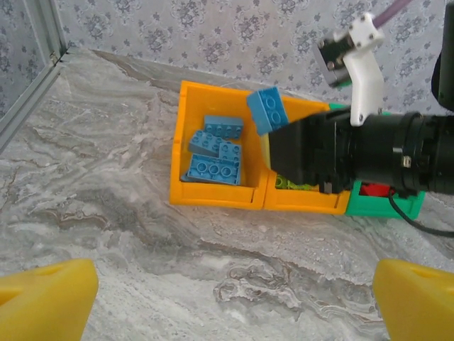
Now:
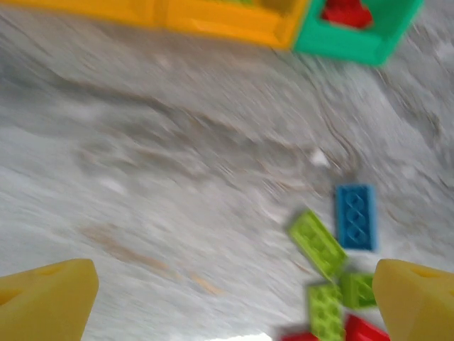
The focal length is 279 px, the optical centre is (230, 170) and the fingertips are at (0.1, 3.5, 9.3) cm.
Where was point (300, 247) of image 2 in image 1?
out of view
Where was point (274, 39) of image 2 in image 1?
[332, 208]
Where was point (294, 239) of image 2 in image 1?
out of view
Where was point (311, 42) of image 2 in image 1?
[357, 208]
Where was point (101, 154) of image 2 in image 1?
[229, 292]
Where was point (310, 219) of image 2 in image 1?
out of view
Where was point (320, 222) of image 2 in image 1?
out of view
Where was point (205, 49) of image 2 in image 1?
[288, 218]
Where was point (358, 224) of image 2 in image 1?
out of view
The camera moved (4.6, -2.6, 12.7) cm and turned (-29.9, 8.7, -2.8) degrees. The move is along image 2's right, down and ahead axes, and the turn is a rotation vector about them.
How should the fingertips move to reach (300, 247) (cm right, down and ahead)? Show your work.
Match in image 1: out of view, so can't triangulate
Estimated depth ~ 26.8 cm
Right of the camera = (x - centre x) * depth / focal length = (300 - 230) * 26.8 / 279 = 6.7 cm
Down from the camera = (y - centre y) * depth / focal length = (247 - 170) * 26.8 / 279 = 7.4 cm
Offset = (right, down, depth) - fingertips = (6.7, 7.4, 26.8) - (0.1, 3.5, 9.3) = (6.6, 3.9, 17.5) cm
If I closed now, would that point be between the fingertips? no
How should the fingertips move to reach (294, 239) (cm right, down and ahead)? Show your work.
Match in image 1: out of view, so can't triangulate
Estimated depth ~ 25.6 cm
Right of the camera = (x - centre x) * depth / focal length = (294 - 230) * 25.6 / 279 = 5.9 cm
Down from the camera = (y - centre y) * depth / focal length = (239 - 170) * 25.6 / 279 = 6.3 cm
Offset = (right, down, depth) - fingertips = (5.9, 6.3, 25.6) - (0.1, 3.5, 9.3) = (5.8, 2.8, 16.3) cm
If I closed now, would that point be between the fingertips? no
